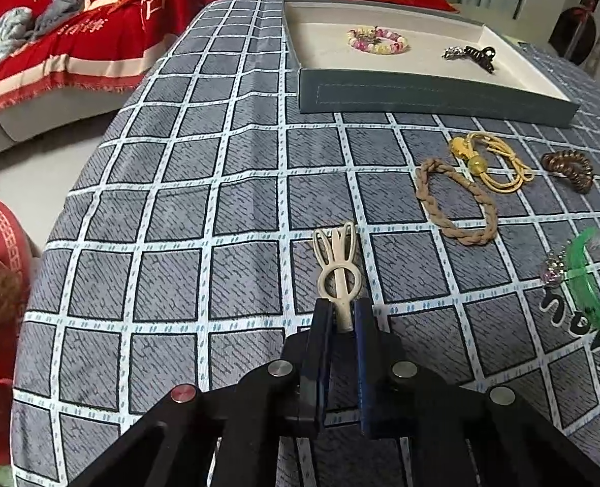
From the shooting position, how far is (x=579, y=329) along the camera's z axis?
119 millimetres

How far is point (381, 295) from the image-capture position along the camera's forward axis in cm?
13.6

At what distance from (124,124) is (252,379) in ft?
0.698

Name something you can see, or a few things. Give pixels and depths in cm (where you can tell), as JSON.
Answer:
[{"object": "bangle", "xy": [591, 292]}, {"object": "cream hair clip", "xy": [337, 266], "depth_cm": 14.0}]

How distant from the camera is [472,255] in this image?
0.146 m

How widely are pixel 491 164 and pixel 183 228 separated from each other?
0.666 ft

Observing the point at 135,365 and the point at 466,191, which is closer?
the point at 135,365

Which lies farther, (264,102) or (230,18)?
(230,18)

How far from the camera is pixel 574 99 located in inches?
8.10

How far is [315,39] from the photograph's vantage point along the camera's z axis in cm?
27.9

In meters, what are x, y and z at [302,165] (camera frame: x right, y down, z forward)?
(0.001, -0.045, 0.179)

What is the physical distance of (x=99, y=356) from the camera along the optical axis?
117 millimetres

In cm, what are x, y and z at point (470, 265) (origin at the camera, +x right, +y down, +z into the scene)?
(8.7, 1.2, 14.3)

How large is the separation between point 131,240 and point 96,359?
65mm

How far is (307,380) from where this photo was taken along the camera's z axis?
0.244ft

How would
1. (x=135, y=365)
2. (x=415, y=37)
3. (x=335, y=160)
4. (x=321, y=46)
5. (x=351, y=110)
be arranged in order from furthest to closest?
(x=415, y=37), (x=321, y=46), (x=351, y=110), (x=335, y=160), (x=135, y=365)

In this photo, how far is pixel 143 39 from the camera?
67.3 cm

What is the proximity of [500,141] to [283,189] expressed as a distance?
0.162 metres
